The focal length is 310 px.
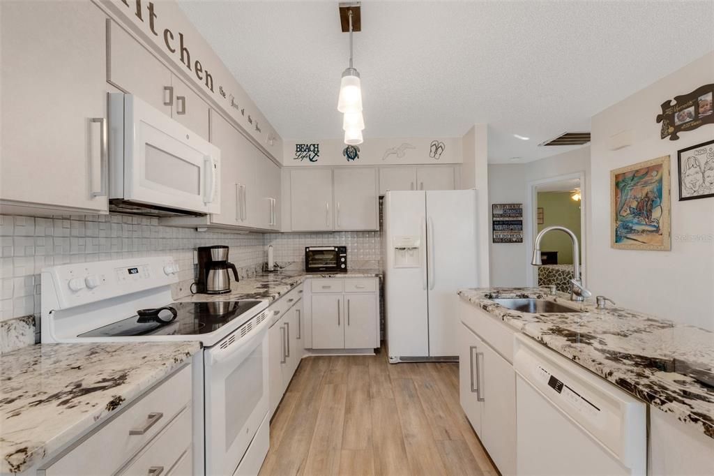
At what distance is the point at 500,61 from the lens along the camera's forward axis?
2113mm

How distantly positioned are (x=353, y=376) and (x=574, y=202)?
7.74 m

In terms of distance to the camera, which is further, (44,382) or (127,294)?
(127,294)

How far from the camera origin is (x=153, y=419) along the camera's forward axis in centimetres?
89

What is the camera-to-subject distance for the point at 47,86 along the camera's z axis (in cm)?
89

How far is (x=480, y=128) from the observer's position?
329cm

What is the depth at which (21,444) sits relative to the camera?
55 cm

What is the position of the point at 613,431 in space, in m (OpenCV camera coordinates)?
(0.66, 0.50, 0.81)

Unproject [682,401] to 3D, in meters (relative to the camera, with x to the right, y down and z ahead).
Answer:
(0.68, 0.34, 0.66)

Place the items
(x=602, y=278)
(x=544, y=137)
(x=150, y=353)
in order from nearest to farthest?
(x=150, y=353), (x=602, y=278), (x=544, y=137)

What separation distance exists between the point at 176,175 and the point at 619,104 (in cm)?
353

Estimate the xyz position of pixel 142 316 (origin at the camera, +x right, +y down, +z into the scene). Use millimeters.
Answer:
(-929, 340, 1359)

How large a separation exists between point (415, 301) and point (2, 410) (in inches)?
115

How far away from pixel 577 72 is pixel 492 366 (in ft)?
7.16

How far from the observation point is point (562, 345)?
3.35 ft

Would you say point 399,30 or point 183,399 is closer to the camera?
point 183,399

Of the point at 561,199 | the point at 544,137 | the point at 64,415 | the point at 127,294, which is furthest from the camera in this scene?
the point at 561,199

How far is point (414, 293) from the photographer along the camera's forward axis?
3221mm

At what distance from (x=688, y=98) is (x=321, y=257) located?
3.36 m

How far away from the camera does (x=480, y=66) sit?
2172 millimetres

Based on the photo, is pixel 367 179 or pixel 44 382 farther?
pixel 367 179

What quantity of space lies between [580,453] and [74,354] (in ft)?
5.25

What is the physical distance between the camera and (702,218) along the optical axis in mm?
2094
